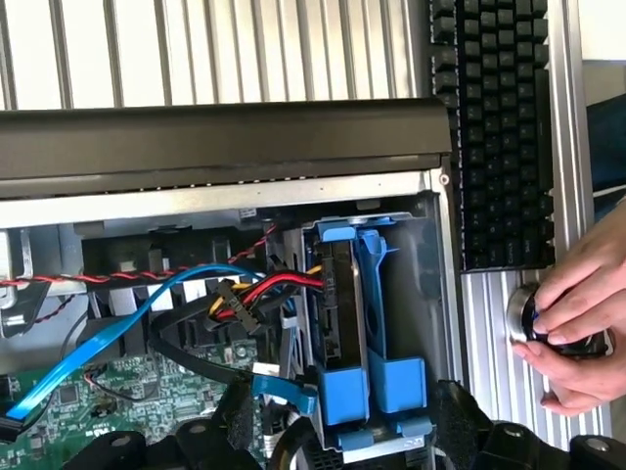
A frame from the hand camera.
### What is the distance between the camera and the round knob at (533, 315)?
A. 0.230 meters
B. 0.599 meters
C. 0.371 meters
C. 0.371 meters

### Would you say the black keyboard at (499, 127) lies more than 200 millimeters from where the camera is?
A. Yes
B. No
A. Yes

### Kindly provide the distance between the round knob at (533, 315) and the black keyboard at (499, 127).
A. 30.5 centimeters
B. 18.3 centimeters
B. 18.3 centimeters

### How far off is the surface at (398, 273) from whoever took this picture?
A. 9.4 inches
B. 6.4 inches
A. 9.4 inches

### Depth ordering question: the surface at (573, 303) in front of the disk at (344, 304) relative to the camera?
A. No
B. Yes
A. No

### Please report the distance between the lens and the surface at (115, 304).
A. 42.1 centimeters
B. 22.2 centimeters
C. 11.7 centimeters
B. 22.2 centimeters

